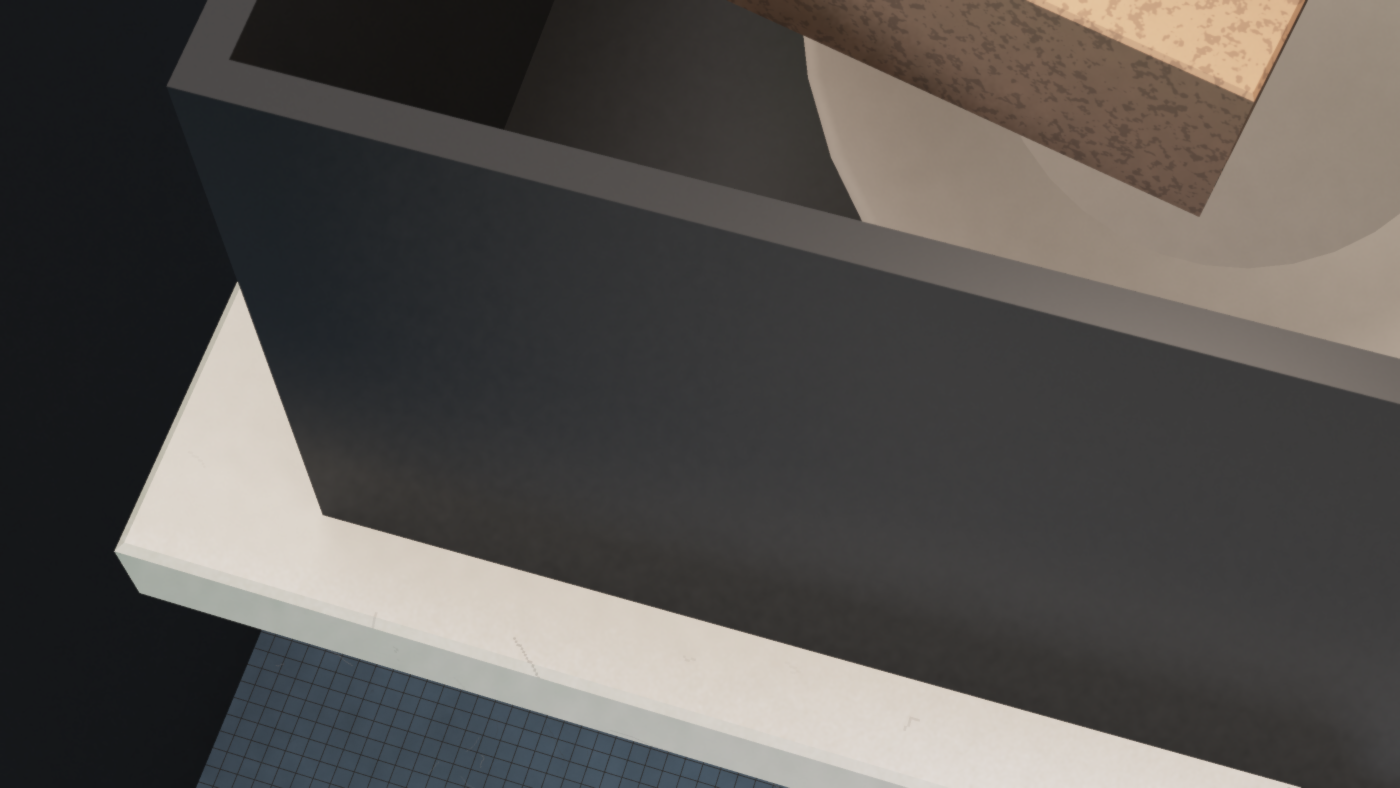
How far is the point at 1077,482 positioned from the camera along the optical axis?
0.37 metres

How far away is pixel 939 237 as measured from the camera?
0.45 metres

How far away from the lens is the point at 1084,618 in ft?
1.37

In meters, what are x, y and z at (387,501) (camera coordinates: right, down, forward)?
(-0.067, 0.023, 0.468)

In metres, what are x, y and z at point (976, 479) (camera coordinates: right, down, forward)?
(0.048, 0.015, 0.376)

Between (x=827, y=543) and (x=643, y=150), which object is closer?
(x=827, y=543)

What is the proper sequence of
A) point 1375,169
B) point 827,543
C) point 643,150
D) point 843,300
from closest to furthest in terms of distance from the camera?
point 843,300
point 827,543
point 1375,169
point 643,150

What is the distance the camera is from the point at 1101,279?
46.1cm

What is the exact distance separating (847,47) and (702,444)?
7.8 centimetres

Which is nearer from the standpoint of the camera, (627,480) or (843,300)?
(843,300)

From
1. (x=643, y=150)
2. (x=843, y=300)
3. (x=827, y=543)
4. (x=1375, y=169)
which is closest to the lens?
(x=843, y=300)

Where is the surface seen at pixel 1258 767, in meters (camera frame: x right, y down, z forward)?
(0.118, 0.079, 0.460)

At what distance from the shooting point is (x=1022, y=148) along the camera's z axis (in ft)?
1.53

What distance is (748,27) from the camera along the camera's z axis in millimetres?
544

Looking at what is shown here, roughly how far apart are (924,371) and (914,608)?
0.10 metres

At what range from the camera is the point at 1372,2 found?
1.545 feet

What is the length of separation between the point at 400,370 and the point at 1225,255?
7.16 inches

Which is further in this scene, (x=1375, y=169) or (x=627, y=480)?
(x=1375, y=169)

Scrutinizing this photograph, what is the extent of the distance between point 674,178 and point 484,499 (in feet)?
0.46

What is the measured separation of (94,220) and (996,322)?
77.2cm

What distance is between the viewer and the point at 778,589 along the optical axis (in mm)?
449

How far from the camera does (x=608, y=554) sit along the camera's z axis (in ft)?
1.50

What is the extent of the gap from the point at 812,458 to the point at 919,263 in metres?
0.07
